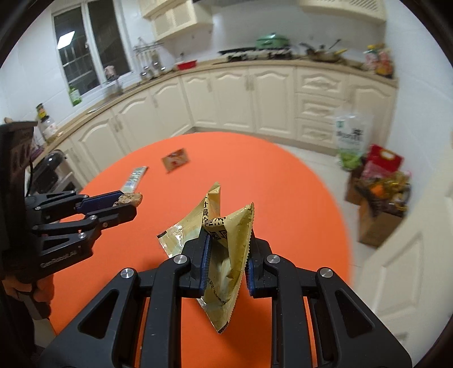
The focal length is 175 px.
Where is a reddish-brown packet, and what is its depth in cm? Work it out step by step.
Pixel: (176, 160)
Opposite edges: (163, 166), (187, 154)
Apparent size = sqrt((187 - 163)**2 + (166 - 154)**2) = 27 px
Actual size ~ 5.2 cm
Depth = focal length * actual size / apparent size = 175 * 5.2 / 27 = 33.7 cm
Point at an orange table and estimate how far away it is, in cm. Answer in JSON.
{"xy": [283, 184], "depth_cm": 24.9}
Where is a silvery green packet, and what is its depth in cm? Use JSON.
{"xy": [134, 177], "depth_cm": 33.3}
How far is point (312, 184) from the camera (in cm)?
23.8
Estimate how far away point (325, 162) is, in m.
1.30
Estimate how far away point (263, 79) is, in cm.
126.5
